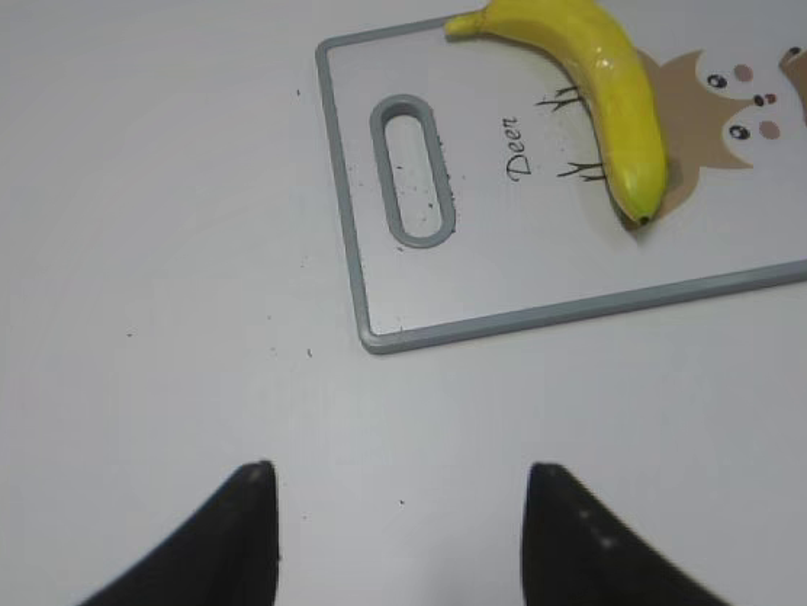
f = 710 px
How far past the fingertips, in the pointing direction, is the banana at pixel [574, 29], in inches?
Approximately 14.0 in.
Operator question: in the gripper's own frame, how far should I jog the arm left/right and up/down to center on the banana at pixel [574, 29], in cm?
It's 10.6 cm right and 8.8 cm up in the gripper's frame.
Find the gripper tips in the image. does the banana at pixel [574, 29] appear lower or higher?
The banana at pixel [574, 29] is higher in the image.
